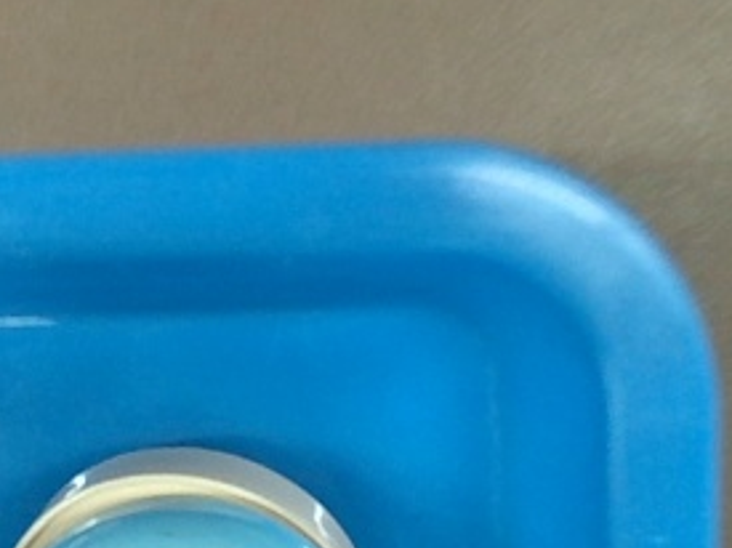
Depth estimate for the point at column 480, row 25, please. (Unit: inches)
~6.6 in.

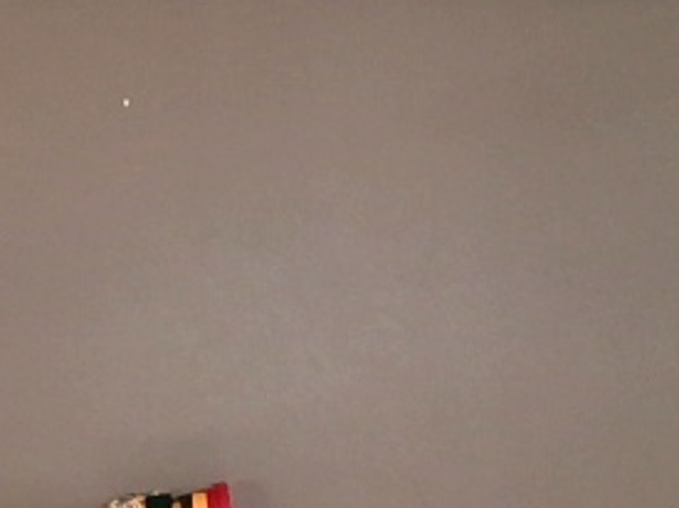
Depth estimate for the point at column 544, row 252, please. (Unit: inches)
~26.5 in.

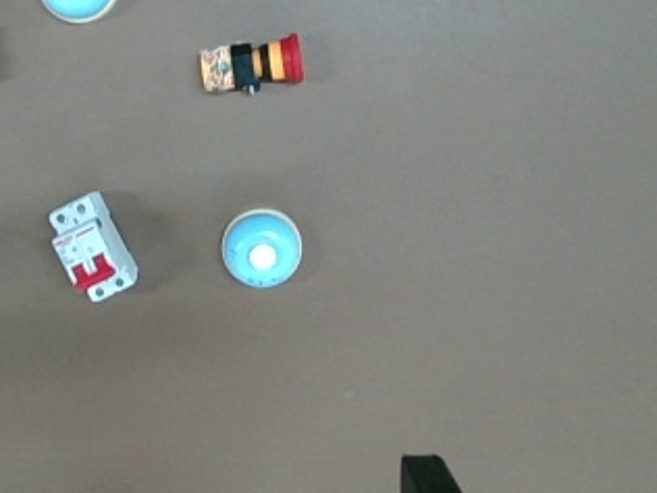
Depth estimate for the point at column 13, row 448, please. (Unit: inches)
~26.5 in.

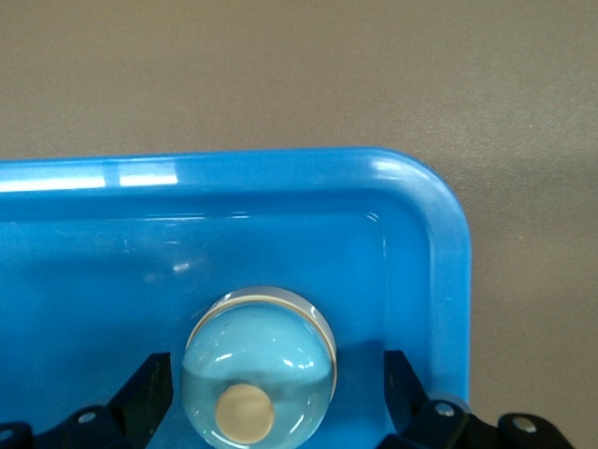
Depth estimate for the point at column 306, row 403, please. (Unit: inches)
~5.0 in.

